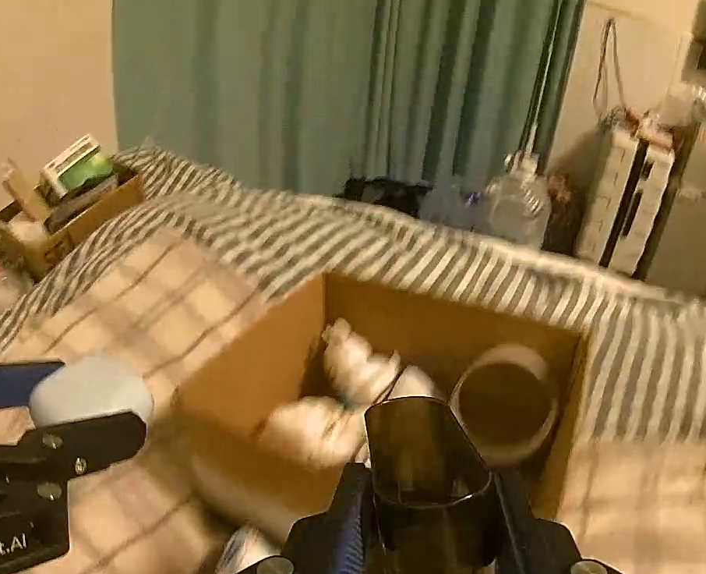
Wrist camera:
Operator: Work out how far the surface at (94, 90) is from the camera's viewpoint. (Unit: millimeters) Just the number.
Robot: 807
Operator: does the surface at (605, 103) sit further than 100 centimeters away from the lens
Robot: yes
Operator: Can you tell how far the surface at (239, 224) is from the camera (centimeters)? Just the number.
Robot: 51.8
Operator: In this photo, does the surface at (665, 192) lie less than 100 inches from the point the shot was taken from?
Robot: yes
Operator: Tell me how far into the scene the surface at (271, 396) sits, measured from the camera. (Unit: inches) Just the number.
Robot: 14.3
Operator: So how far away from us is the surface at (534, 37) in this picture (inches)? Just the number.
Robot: 76.1
